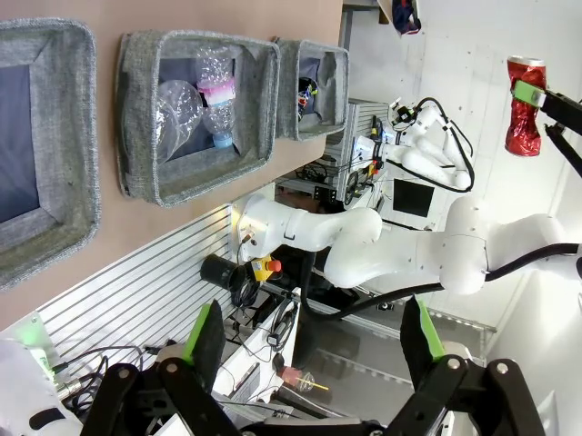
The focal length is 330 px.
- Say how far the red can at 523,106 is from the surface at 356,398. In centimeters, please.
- ~313.0 cm
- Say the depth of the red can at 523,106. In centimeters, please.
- ~31.8 cm
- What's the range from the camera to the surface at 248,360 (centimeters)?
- ~106.0 cm
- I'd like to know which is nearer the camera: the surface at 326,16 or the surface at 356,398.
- the surface at 326,16
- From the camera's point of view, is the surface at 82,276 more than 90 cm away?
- no
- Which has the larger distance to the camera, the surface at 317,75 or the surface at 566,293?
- the surface at 566,293
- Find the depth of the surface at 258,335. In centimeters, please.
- ~110.6 cm
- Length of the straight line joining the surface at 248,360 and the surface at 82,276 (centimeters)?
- ~79.8 cm
